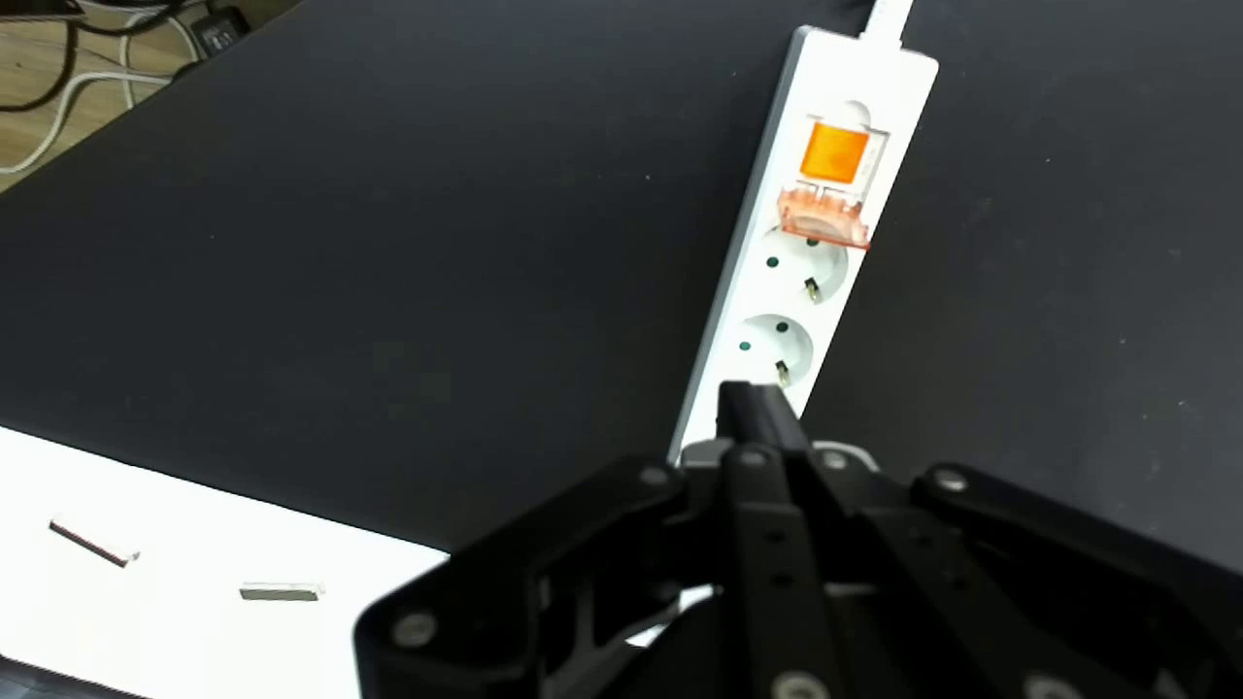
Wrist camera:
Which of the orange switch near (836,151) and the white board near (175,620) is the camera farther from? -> the white board
